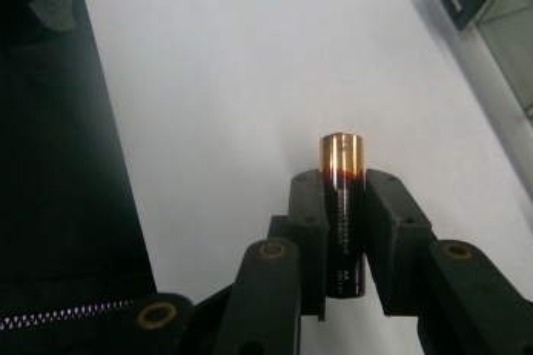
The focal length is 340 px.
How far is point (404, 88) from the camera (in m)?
0.148
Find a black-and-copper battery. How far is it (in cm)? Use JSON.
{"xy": [341, 145], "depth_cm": 9.3}
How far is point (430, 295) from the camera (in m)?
0.065
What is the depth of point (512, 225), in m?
0.134
